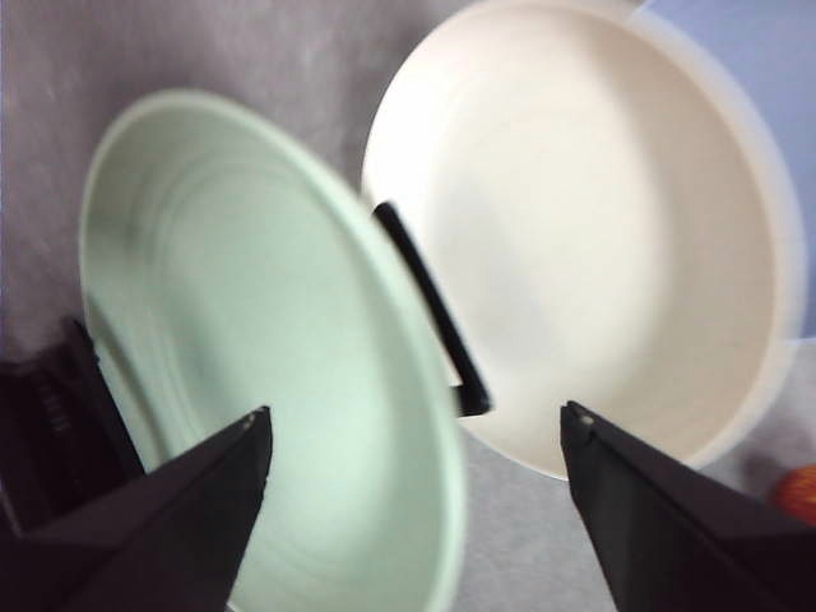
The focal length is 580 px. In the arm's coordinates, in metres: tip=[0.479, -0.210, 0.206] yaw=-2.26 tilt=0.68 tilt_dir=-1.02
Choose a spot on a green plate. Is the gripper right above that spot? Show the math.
Green plate: at (245, 287)
Spot straight below the gripper: (372, 438)
Error right in the picture ≈ -0.045 m
Error up in the picture ≈ 0.056 m
Picture right, in the arm's axes = (cos(yaw), sin(yaw)) = (cos(-2.26), sin(-2.26)) = (-0.636, -0.772)
Picture up, in the arm's axes = (-sin(yaw), cos(yaw)) = (0.772, -0.636)
Move = error right · picture right + error up · picture up = -0.045 · (-0.636, -0.772) + 0.056 · (0.772, -0.636) = (0.072, -0.001) m
Target = tip + move = (0.479, -0.210) + (0.072, -0.001) = (0.551, -0.211) m
Distance to move = √(0.072² + (-0.001)²) = 0.072 m
Lined up (within 0.02 m)? 0.072 ≥ 0.02, so no
